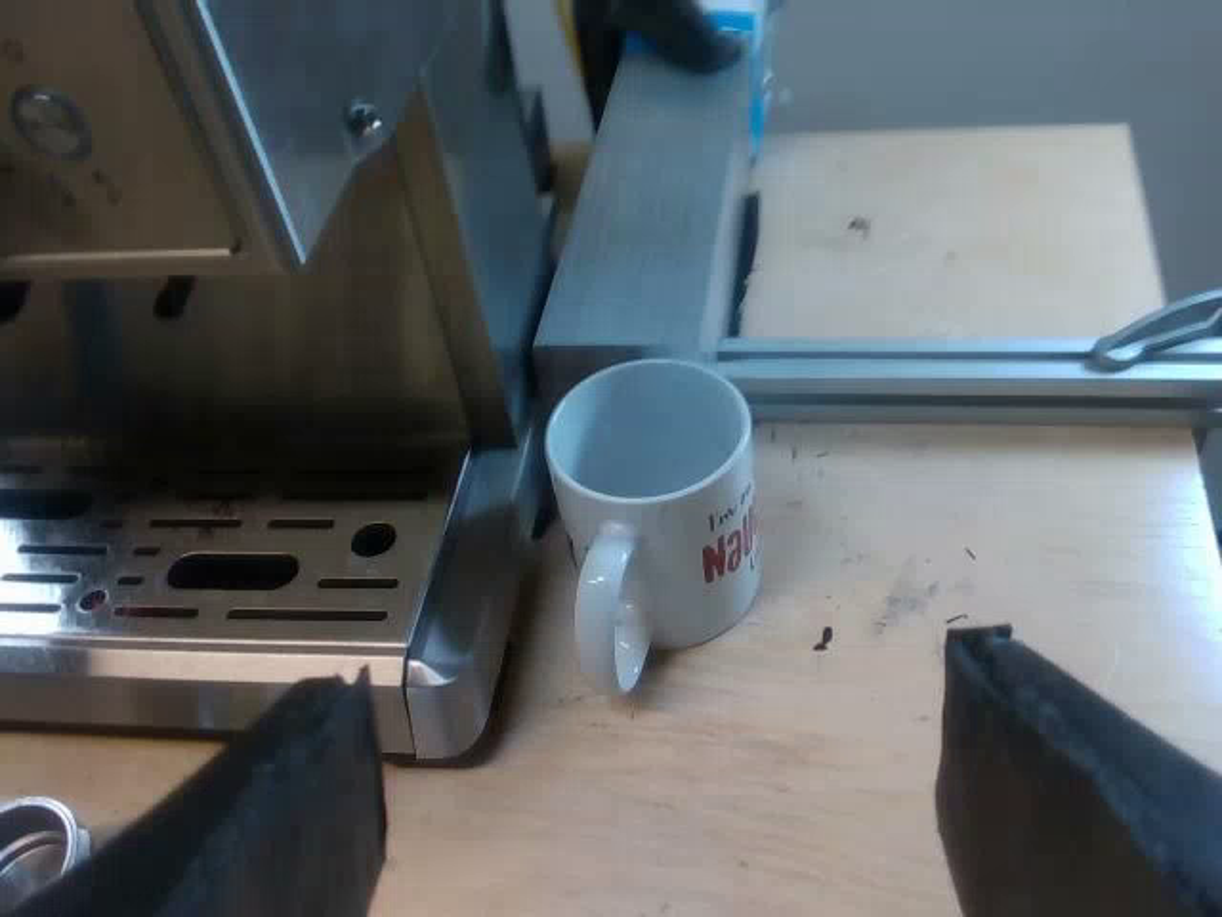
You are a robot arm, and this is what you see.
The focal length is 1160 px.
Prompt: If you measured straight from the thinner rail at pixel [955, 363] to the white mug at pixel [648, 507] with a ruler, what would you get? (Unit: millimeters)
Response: 200

